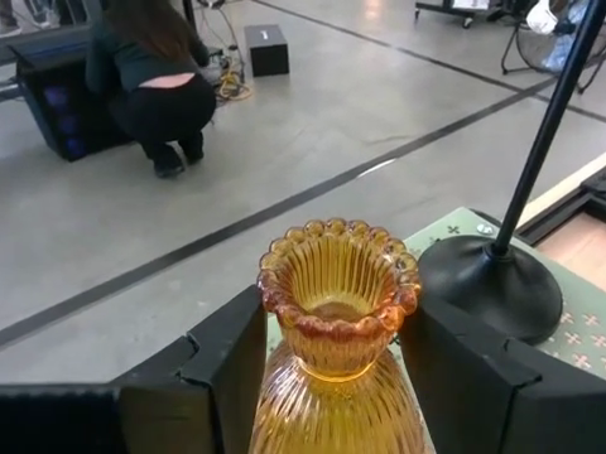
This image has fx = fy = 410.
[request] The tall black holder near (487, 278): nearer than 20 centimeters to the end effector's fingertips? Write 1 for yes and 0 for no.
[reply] 1
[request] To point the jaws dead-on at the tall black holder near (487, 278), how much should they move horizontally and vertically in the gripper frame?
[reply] 7.7 centimeters right, then 2.8 centimeters down
